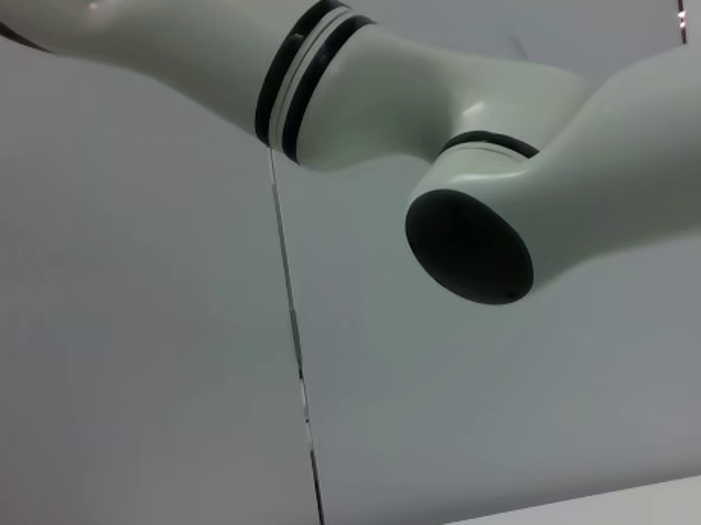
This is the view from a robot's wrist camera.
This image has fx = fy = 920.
Relative to the camera, pixel (318,343) sits at a depth of 775 mm.
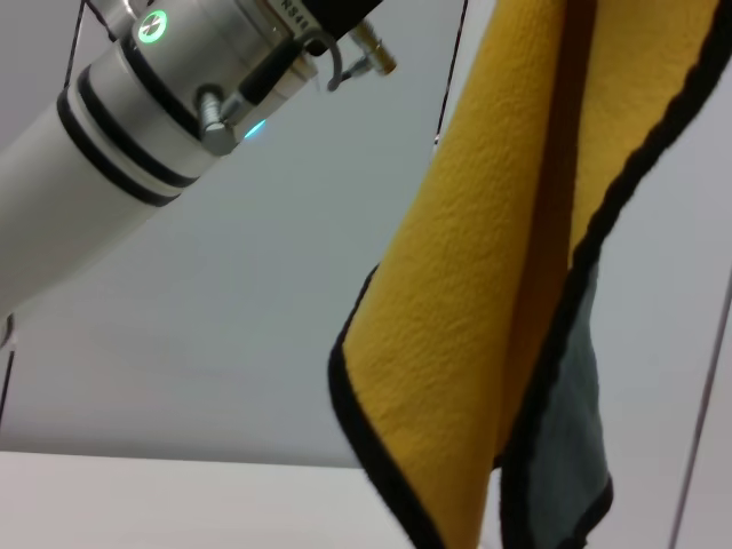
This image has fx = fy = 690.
Relative to the camera, pixel (33,143) sits at a depth of 218 mm.
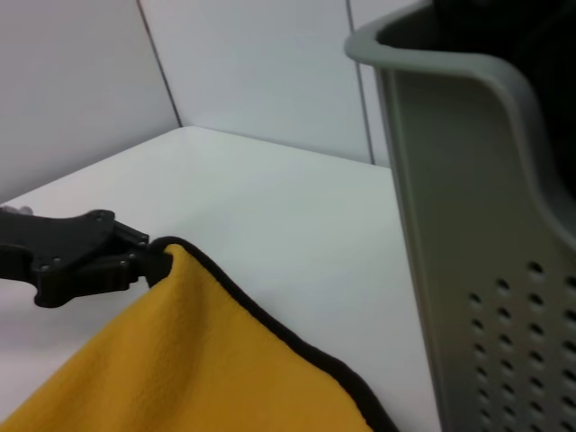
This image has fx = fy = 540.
Relative to the camera, pixel (197,98) sits at a depth of 773 mm.
